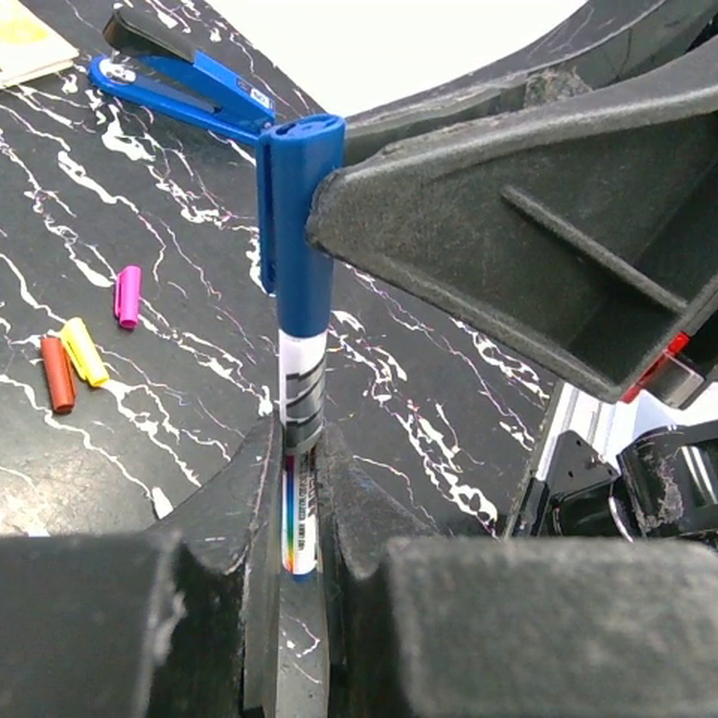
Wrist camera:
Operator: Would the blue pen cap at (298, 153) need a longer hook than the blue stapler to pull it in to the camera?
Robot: No.
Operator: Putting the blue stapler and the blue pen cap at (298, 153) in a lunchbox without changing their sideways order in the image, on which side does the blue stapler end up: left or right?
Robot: Left.
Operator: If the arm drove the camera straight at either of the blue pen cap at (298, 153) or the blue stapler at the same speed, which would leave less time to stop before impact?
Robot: The blue pen cap.
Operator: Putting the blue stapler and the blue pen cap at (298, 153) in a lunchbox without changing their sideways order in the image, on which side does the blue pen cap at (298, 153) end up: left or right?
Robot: Right.
